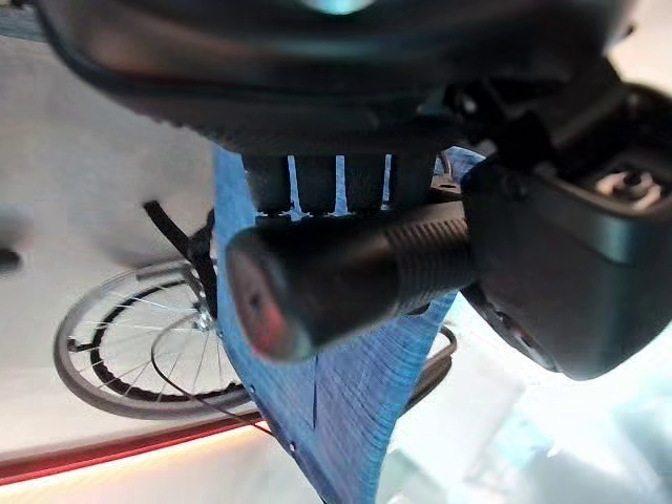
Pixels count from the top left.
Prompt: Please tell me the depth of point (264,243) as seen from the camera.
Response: Roughly 8.0 centimeters.

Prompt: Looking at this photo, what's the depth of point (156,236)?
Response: Roughly 71.9 centimeters.

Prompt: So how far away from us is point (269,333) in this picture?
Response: Roughly 8.2 centimeters.

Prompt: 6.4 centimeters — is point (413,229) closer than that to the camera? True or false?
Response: False.

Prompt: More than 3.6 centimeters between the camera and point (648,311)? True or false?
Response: True.

